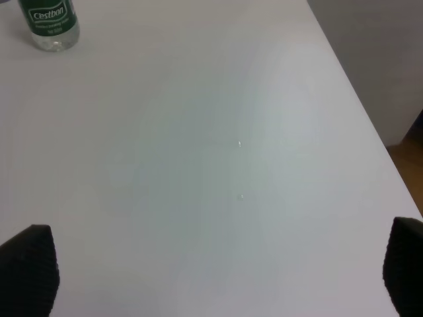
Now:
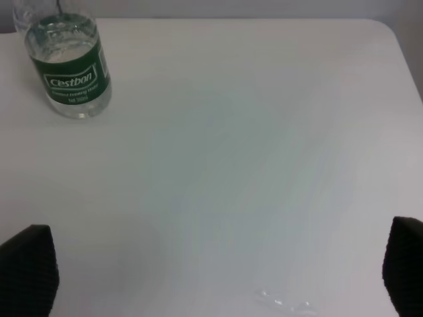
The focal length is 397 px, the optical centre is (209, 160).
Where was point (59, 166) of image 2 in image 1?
[45, 79]
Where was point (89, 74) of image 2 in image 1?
[61, 8]
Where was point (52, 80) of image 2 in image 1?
[35, 14]
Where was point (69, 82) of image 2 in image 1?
[47, 14]
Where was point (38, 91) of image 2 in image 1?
[24, 36]
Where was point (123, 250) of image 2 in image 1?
[99, 123]
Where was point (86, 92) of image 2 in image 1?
[60, 24]
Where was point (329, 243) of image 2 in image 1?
[248, 105]
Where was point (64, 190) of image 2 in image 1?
[51, 92]
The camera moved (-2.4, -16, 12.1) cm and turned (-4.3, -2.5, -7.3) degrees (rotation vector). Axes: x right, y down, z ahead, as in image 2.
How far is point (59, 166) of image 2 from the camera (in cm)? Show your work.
In image 1: (45, 79)
Lens distortion: small
Without the rotation = (45, 79) rotated by (4.3, 2.5, 7.3) degrees = (75, 30)
Disparity in y = 30 − 166 = -136 px
Pixels from centre = 30 − 160 = -130 px
Depth = (focal length × move down − pixels from centre × move ahead) / disparity = (397 × (-16) − (-130) × 12.1) / (-136) = (-6352 − (-1573)) / (-136) = -4779 / (-136) = 35.1 cm
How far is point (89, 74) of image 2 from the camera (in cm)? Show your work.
In image 1: (61, 8)
Lens distortion: small
Without the rotation = (61, 8) rotated by (4.3, 2.5, 7.3) degrees = (98, -42)
Disparity in y = -42 − 74 = -116 px
Pixels from centre = -42 − 160 = -202 px
Depth = (focal length × move down − pixels from centre × move ahead) / disparity = (397 × (-16) − (-202) × 12.1) / (-116) = (-6352 − (-2444.2)) / (-116) = -3907.8 / (-116) = 33.7 cm
